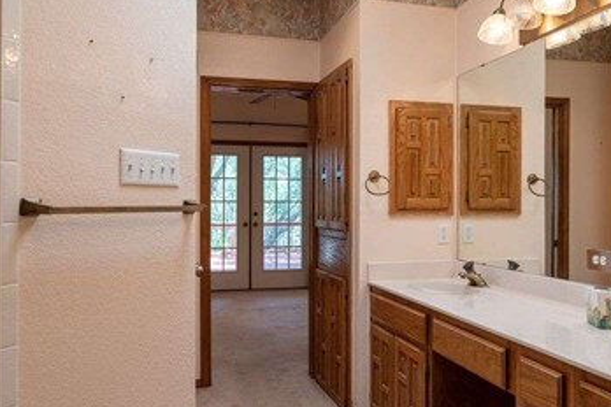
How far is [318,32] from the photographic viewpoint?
3.71 m

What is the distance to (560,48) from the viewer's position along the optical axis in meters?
2.31

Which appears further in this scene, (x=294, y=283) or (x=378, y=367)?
(x=294, y=283)

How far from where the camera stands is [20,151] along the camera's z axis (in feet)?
4.44

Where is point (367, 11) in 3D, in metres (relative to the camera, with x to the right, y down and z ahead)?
(0.35, -1.07, 2.92)

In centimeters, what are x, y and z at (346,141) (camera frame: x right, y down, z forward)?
(24, -36, 306)

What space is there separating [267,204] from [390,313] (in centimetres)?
472

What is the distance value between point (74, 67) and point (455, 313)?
160cm

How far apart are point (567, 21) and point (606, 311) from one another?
1229 millimetres

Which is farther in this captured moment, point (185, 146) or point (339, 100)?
point (339, 100)

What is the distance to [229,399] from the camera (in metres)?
3.34

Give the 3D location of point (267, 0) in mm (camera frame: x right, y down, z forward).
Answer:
(-253, -1387, 3624)

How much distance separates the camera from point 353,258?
9.78ft

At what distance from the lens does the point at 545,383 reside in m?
1.56

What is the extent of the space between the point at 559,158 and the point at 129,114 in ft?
6.09

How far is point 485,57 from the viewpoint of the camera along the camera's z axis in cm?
278

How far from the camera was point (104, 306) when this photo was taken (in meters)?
1.56

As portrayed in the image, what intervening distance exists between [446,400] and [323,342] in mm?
1273

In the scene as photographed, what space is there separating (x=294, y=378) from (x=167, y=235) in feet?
7.55

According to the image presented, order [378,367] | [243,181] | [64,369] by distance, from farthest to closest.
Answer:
[243,181] → [378,367] → [64,369]

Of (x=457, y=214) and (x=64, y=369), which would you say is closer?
(x=64, y=369)

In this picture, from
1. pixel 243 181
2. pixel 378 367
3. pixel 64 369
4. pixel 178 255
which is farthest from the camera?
pixel 243 181

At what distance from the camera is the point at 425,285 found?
2844 mm
